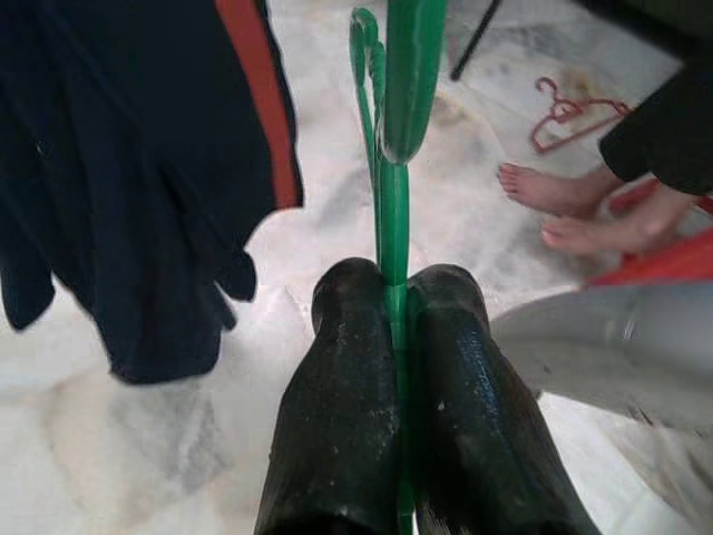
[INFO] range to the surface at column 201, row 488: 68.7 cm
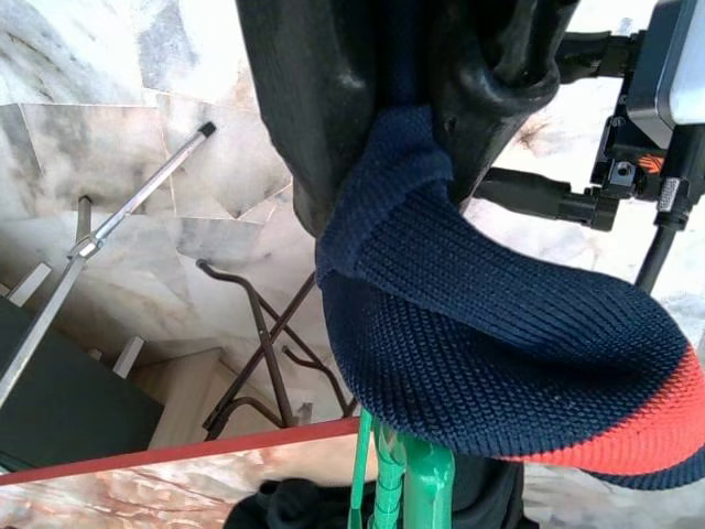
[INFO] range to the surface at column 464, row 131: 6.4 cm
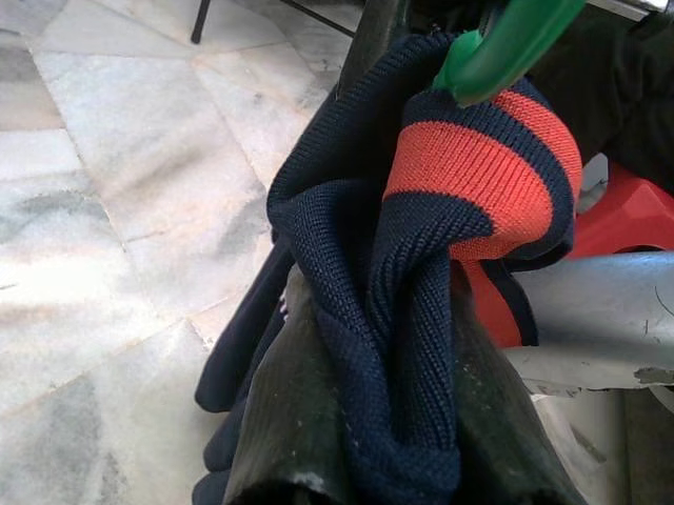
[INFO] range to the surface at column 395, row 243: 6.0 cm
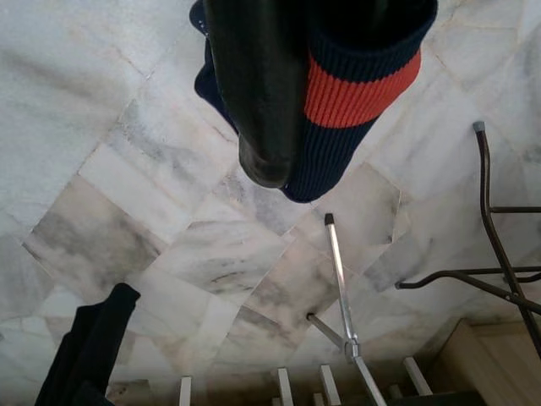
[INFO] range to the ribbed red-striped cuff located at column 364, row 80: 5.8 cm
